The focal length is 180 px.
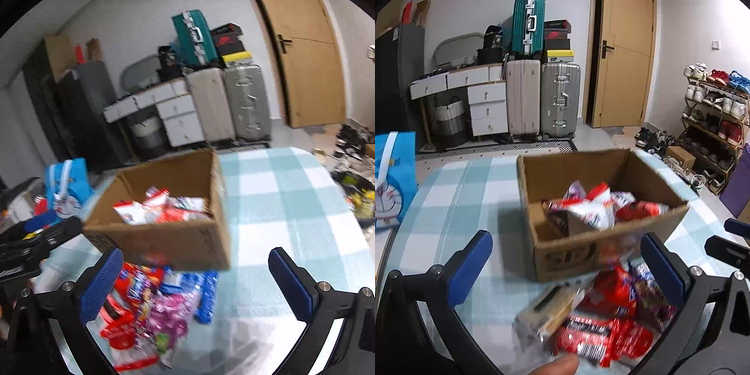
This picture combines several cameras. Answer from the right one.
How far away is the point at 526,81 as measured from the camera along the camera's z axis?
1.301 meters

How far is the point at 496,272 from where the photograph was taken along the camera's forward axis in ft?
0.691

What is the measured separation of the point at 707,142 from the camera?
1.214 meters

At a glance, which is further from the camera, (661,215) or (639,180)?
(639,180)

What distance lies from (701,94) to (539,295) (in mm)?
1772

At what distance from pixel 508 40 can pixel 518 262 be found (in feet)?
5.611

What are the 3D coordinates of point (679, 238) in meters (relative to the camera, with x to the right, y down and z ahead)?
(0.209, 0.094, 0.258)

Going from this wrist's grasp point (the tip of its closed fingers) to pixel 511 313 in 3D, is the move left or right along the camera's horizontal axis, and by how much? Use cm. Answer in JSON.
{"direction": "left", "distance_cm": 6.4}

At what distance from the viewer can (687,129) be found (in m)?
1.469

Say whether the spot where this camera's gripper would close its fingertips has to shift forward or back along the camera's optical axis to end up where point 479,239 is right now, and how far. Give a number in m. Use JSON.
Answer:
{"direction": "back", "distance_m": 0.040}

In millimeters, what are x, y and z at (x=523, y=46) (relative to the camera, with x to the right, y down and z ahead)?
(-339, -1185, 1127)

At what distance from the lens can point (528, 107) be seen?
4.769 ft

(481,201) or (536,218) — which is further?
(481,201)

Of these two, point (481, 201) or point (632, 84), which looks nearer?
point (481, 201)

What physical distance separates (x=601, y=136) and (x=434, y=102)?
6.294 ft

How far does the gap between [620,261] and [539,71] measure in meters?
1.531

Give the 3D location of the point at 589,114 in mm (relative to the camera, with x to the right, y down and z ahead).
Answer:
(343, -905, 2076)

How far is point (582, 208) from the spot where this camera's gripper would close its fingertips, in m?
0.069

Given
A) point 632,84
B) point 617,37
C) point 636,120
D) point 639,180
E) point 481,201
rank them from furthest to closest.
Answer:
point 636,120, point 632,84, point 617,37, point 481,201, point 639,180

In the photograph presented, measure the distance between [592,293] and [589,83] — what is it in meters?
2.230

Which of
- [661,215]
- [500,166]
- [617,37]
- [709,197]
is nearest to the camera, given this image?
[661,215]

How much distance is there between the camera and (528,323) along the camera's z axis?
5.43 inches

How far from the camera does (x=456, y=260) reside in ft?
0.230

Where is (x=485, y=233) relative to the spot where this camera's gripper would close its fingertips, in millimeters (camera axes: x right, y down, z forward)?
(-49, -2, -34)

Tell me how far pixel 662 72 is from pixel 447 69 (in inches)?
102.44

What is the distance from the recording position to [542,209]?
300 millimetres

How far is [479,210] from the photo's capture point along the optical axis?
29.9 cm
